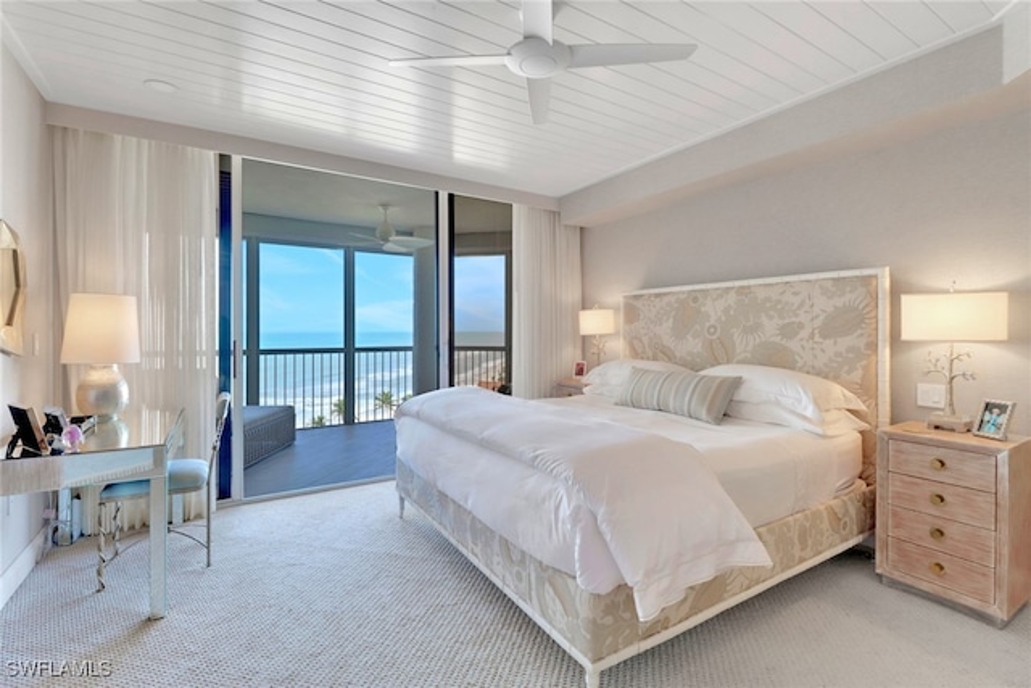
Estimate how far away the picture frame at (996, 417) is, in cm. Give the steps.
Endpoints: (1000, 400), (989, 438)
Actual span ~ 17.6 cm
Apparent span = sqrt((1000 - 989)**2 + (438 - 400)**2) = 40 px
Focal length ~ 480 px
Distance from the camera = focal length * actual span / apparent span = 480 * 17.6 / 40 = 211.2 cm
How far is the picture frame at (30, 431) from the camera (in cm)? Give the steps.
Endpoints: (26, 407), (26, 457)
Actual span ~ 18.7 cm
Apparent span = 457 - 407 = 50 px
Distance from the camera = focal length * actual span / apparent span = 480 * 18.7 / 50 = 179.5 cm
